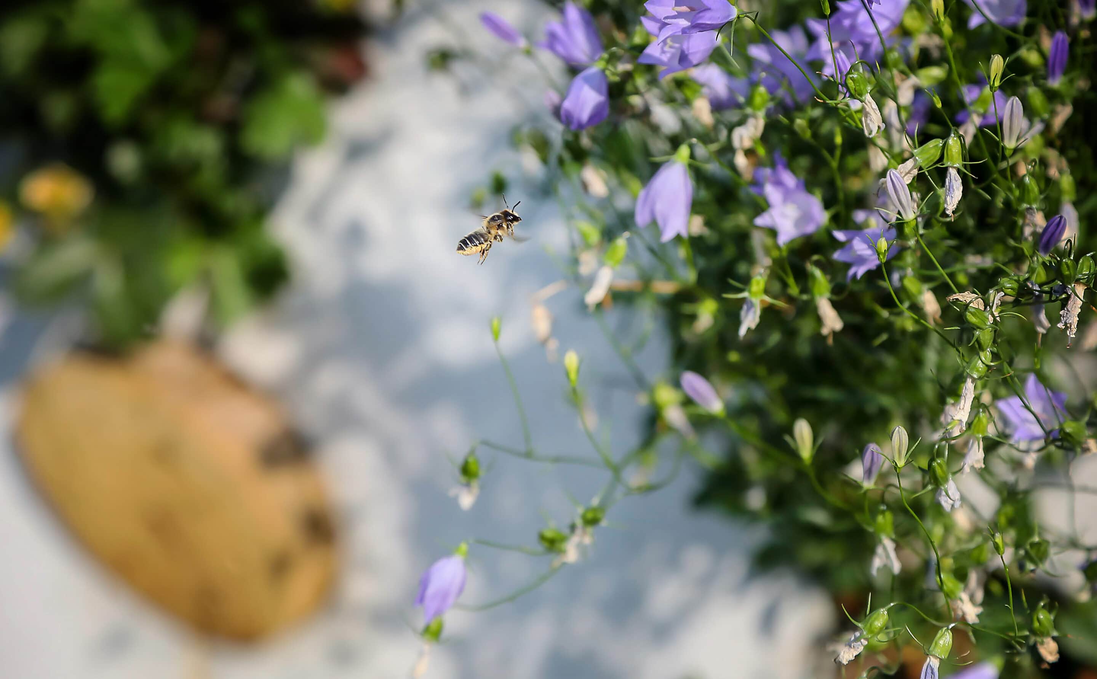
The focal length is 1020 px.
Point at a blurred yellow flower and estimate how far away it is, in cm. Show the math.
Pixel: (56, 193)
Edges: (19, 187), (90, 197)
Apparent size = sqrt((90 - 19)^2 + (197 - 187)^2) = 72 px
Real size: about 2.3 cm
Distance from the camera = focal length * real size / apparent size = 1020 * 2.3 / 72 = 32.6 cm
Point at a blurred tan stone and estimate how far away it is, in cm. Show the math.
Pixel: (182, 487)
Edges: (42, 371), (320, 601)
Apparent size = sqrt((320 - 42)^2 + (601 - 371)^2) = 361 px
Real size: about 11.0 cm
Distance from the camera = focal length * real size / apparent size = 1020 * 11.0 / 361 = 31.1 cm
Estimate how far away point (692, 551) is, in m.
0.270
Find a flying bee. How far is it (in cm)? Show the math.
Pixel: (491, 232)
Edges: (461, 253), (521, 202)
Apparent size = sqrt((521 - 461)^2 + (253 - 202)^2) = 79 px
Real size: about 1.2 cm
Distance from the camera = focal length * real size / apparent size = 1020 * 1.2 / 79 = 15.5 cm
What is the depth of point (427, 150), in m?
0.301
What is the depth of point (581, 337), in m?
0.275
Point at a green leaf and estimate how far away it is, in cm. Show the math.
Pixel: (283, 117)
Edges: (247, 152), (316, 86)
Apparent size = sqrt((316 - 247)^2 + (152 - 86)^2) = 95 px
Real size: about 2.8 cm
Distance from the camera = focal length * real size / apparent size = 1020 * 2.8 / 95 = 30.1 cm
